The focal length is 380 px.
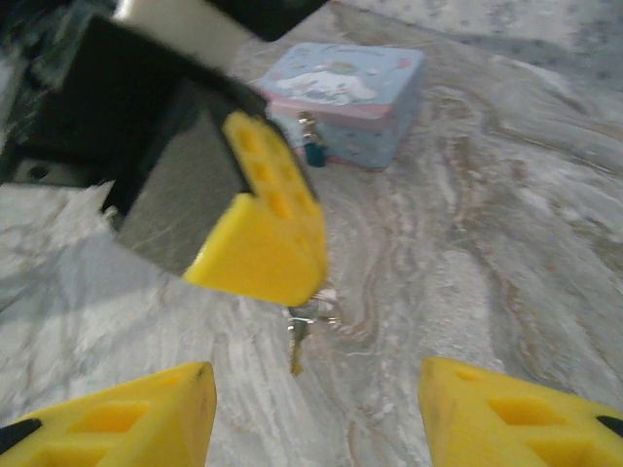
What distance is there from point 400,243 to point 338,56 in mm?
243

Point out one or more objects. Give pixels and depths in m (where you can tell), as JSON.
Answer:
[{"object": "tiny dark teal padlock", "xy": [313, 152], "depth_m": 0.439}, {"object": "key", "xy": [296, 342]}, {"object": "pale blue tin", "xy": [350, 92], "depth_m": 0.402}]

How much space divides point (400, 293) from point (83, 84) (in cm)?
28.2

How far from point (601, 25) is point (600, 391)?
0.406 m

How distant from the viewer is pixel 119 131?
0.122m

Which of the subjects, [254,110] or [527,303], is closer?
[254,110]

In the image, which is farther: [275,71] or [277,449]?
[275,71]

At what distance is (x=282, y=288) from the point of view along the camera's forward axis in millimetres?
120

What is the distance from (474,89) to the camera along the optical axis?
485 millimetres

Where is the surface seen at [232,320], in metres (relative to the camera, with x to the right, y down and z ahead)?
(-0.074, 0.079, 0.348)

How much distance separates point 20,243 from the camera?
478mm

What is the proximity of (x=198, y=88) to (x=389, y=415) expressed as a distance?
0.827 feet

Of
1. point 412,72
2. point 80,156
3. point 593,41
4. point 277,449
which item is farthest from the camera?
point 593,41

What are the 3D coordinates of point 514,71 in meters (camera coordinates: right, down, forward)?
(0.262, -0.212, 0.490)

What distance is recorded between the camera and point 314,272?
0.120m

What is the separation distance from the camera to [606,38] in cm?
43.1

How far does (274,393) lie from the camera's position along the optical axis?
299 millimetres

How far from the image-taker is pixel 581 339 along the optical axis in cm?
27.8
